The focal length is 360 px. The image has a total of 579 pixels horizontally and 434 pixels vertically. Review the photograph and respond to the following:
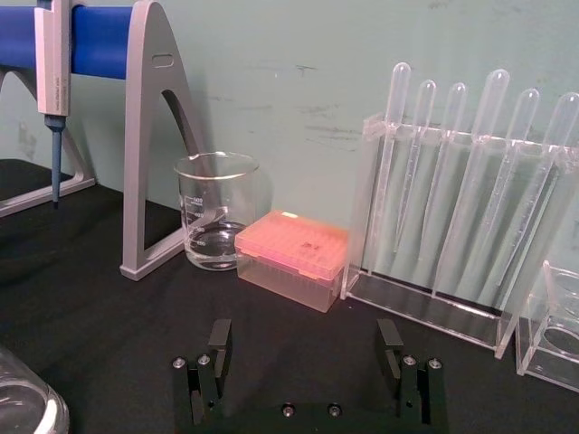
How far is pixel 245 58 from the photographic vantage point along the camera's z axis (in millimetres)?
395

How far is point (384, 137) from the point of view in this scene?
1.113 ft

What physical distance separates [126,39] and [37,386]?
11.98 inches

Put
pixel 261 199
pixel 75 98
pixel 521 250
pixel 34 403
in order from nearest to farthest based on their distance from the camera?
pixel 34 403 → pixel 521 250 → pixel 261 199 → pixel 75 98

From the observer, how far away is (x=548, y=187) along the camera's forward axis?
0.975 ft

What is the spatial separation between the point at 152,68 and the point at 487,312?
0.41 meters

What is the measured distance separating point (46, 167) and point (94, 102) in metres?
0.23

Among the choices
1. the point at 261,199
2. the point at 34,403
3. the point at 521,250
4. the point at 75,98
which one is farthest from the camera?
the point at 75,98

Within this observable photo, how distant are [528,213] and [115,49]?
0.42m

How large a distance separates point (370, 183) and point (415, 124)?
71 millimetres

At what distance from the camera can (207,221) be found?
379 mm

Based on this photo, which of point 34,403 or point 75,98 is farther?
point 75,98

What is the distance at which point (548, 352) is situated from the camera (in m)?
0.29

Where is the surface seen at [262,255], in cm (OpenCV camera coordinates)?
(-2.5, 3.9, 36.7)

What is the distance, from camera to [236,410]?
25.8cm

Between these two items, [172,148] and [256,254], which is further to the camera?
[172,148]

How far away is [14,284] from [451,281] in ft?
1.51

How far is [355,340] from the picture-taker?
12.70 inches

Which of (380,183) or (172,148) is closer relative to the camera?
(380,183)

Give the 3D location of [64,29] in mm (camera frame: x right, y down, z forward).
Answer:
(-225, -191, 357)

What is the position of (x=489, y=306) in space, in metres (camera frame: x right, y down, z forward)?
(0.209, 0.093, 0.365)

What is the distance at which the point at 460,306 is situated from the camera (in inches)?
14.31

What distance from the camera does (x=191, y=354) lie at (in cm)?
30.1
